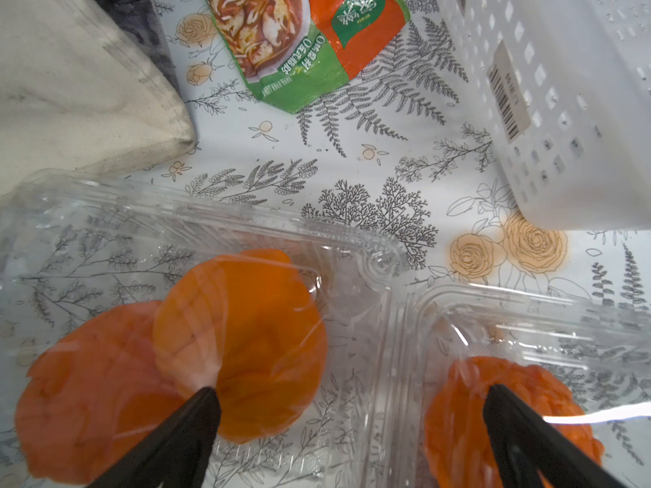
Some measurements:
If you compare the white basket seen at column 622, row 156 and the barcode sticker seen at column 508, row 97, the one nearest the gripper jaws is the white basket.
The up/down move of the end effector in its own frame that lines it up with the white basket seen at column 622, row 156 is 7.5 cm up.
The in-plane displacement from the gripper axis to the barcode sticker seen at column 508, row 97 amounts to 7.9 cm to the right and 8.7 cm up.
